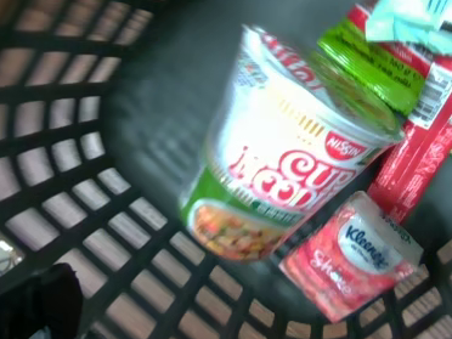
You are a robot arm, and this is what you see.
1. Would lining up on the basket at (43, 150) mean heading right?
no
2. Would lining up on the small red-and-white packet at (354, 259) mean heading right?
yes
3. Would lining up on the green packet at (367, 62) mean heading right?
yes
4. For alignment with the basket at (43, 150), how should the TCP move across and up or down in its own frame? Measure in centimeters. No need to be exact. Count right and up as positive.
(-14, -3)
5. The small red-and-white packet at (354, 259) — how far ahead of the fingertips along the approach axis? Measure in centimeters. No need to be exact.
10
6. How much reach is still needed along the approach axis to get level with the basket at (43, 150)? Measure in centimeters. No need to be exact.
14
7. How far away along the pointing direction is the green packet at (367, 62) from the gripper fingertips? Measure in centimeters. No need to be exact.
15
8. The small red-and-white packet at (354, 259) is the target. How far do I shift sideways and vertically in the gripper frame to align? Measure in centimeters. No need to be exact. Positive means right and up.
(4, -9)
